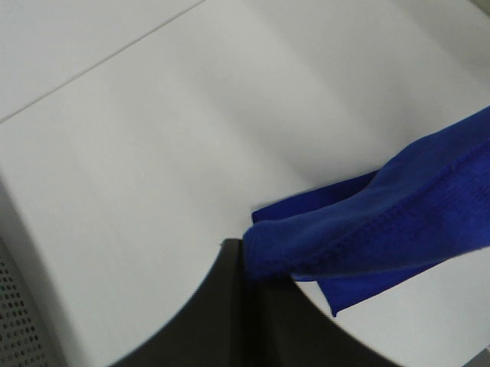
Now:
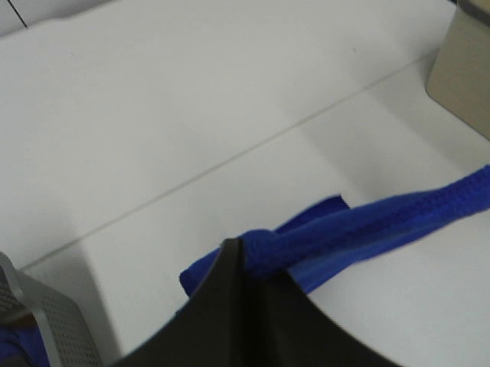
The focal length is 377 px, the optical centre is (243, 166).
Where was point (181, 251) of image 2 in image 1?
[93, 137]
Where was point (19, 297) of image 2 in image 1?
out of view
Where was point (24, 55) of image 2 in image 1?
out of view
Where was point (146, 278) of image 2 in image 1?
[54, 169]
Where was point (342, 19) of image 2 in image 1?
out of view
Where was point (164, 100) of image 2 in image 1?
out of view
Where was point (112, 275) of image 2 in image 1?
[14, 168]
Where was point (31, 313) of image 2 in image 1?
out of view
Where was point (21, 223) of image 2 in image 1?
out of view
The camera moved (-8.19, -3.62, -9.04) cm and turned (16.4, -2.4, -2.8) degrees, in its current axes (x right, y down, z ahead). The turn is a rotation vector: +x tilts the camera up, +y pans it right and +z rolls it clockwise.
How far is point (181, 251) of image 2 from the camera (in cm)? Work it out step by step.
Same point in image 1: (93, 137)
Lens distortion: small
Without the rotation = (93, 137) rotated by (-16.4, 2.4, 2.8) degrees = (108, 239)
Shift in x = 108 - 181 = -73 px
Pixels from centre = 108 - 243 = -135 px
Depth = (focal length * move right - pixels from centre * move ahead) / shift = (377 * (-8.19) - (-135) * (-9.04)) / (-73) = (-3087.63 - 1220.4) / (-73) = -4308.03 / (-73) = 59.0 cm
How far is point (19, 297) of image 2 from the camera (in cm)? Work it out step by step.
Same point in image 1: out of view, so can't triangulate
Estimated depth ~ 38.5 cm
